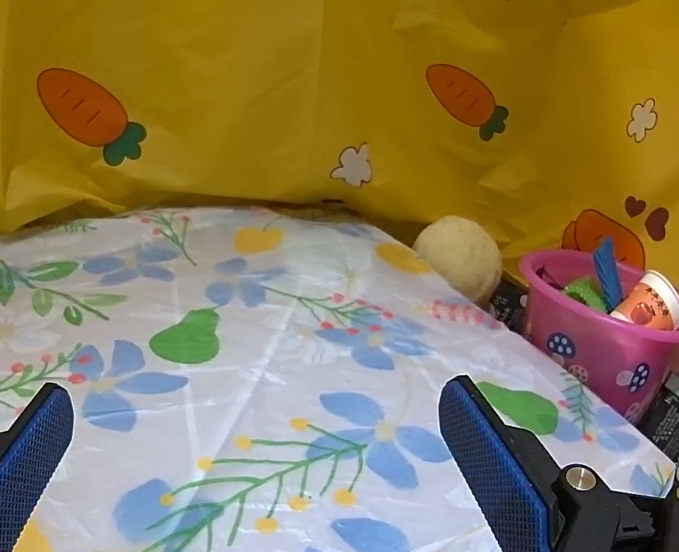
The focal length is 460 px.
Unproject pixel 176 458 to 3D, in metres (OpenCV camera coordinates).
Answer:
(-0.098, 0.117, 0.255)

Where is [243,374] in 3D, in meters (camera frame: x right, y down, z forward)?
(-0.074, 0.078, 0.345)

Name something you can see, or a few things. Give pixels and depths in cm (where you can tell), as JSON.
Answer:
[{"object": "worktop", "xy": [188, 382], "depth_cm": 32.3}, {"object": "paper cup", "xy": [652, 304]}, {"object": "yellow carrot-print curtain", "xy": [263, 11], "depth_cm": 43.8}, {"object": "pale fuzzy ball", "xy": [459, 256], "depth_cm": 62.3}, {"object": "pink bucket", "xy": [604, 353], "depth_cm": 38.2}]

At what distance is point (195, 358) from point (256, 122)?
11.96 inches

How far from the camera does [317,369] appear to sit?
14.48 inches

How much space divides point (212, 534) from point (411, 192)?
568mm

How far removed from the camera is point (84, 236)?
0.48 meters

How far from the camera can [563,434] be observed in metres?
0.33

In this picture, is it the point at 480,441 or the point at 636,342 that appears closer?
the point at 480,441

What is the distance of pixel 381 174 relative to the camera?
0.62m

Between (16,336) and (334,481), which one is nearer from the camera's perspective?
(334,481)

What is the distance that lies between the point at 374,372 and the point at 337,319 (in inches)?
3.29

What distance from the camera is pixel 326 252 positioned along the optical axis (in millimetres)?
543

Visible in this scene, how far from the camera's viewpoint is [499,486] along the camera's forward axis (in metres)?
0.08

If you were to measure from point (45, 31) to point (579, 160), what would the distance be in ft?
2.64

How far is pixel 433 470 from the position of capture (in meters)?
0.29

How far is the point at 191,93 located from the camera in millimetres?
492

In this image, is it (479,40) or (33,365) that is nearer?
(33,365)
